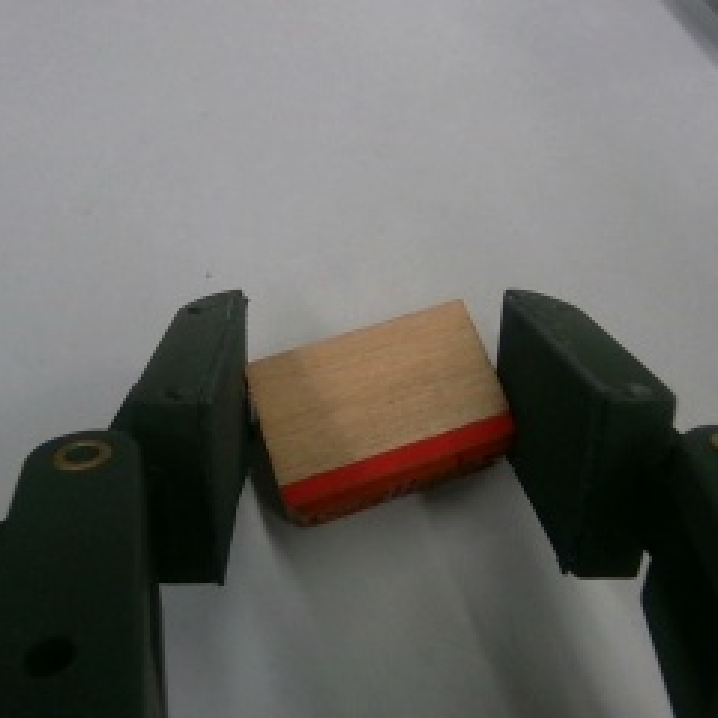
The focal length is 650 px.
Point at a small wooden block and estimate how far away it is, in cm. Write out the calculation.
Pixel: (369, 408)
Edges: (266, 448), (494, 377)
Apparent size = sqrt((494 - 266)^2 + (448 - 377)^2) = 239 px
Actual size: about 3.5 cm
Distance = focal length * actual size / apparent size = 650 * 3.5 / 239 = 9.5 cm
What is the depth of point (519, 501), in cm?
10.3
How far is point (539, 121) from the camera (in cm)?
13.4
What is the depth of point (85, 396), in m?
0.114
